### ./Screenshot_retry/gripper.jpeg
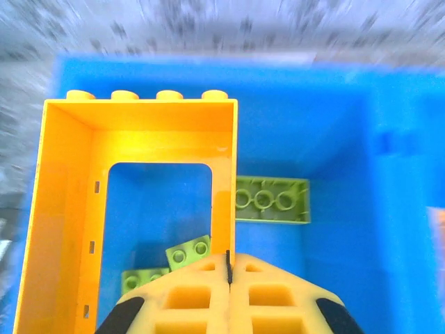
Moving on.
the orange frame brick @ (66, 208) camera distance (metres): 0.107
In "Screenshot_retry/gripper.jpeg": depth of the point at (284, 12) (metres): 0.236
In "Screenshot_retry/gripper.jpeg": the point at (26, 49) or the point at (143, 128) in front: point at (143, 128)
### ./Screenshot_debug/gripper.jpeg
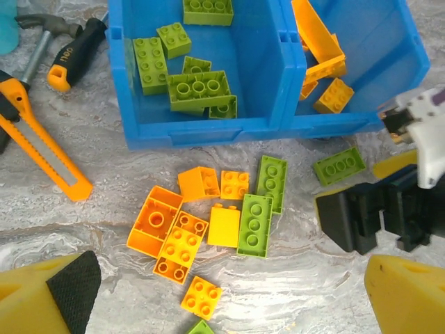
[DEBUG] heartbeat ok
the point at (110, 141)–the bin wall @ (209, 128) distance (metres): 0.116
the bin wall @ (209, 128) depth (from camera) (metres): 0.267
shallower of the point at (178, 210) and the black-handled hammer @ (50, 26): point at (178, 210)
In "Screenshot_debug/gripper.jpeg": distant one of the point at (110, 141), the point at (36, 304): point at (110, 141)
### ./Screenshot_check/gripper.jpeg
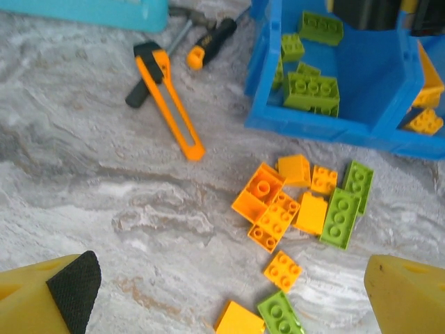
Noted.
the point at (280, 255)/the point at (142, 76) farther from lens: point at (142, 76)
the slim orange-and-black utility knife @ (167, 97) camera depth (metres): 0.318
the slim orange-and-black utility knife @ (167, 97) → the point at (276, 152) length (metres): 0.149
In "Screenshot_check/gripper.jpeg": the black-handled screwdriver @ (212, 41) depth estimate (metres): 0.345
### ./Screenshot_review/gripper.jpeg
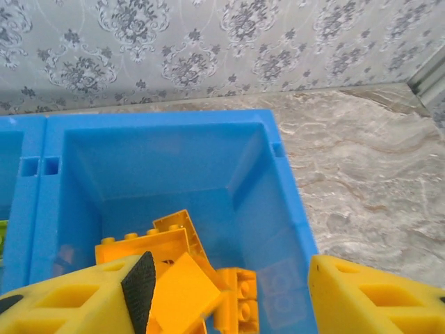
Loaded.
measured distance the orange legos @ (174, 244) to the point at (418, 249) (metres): 0.279
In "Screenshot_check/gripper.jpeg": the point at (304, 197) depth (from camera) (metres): 0.313
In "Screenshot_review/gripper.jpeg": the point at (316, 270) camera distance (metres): 0.085
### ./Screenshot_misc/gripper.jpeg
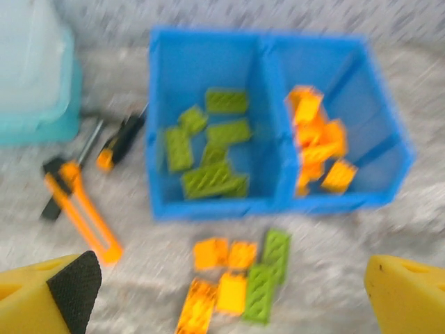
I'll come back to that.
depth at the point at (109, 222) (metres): 0.349
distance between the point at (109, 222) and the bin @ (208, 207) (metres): 0.136
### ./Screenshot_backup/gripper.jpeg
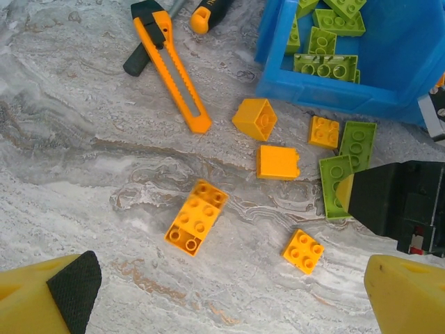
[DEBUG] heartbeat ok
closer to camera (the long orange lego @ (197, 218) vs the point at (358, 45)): long orange lego @ (197, 218)
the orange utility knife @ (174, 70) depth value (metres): 0.287
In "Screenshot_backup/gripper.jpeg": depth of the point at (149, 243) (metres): 0.251
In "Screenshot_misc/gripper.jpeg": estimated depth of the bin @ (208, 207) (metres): 0.315
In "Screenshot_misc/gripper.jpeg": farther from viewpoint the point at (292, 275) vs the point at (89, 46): point at (89, 46)
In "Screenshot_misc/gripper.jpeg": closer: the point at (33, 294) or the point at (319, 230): point at (33, 294)
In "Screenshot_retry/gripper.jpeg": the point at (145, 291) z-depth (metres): 0.065
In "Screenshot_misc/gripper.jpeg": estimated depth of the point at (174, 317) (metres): 0.315
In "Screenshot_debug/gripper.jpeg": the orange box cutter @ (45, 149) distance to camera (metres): 0.270
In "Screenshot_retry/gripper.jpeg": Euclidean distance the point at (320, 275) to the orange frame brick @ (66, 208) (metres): 0.149
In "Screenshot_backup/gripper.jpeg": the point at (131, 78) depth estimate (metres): 0.293
